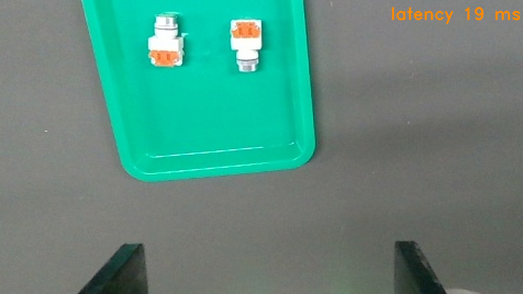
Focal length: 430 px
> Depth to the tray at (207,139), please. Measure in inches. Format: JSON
{"answer_in": 23.4}
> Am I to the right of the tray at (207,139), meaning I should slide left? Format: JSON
{"answer": true}
